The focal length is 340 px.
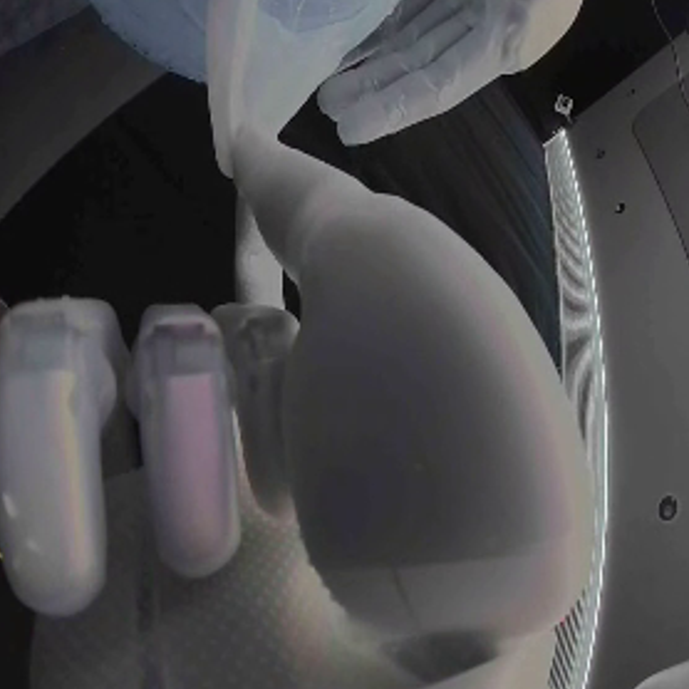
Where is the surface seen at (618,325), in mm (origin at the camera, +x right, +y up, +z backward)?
(1325, 16, -1323)

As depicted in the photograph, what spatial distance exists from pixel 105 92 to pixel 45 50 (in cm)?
9.7

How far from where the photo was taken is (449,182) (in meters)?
1.24

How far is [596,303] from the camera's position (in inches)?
58.32

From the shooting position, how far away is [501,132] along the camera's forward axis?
1721mm

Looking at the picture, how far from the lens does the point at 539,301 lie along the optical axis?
4.980ft

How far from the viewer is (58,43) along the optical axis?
0.438 feet

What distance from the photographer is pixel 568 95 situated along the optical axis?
6.353 ft

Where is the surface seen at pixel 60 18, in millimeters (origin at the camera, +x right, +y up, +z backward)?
(-185, 162, -121)

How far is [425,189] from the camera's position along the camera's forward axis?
1.12 metres

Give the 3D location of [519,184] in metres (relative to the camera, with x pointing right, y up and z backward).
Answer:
(1.026, 0.700, -1.692)

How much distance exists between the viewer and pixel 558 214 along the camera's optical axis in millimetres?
1921

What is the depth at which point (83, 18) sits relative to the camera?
0.14 meters
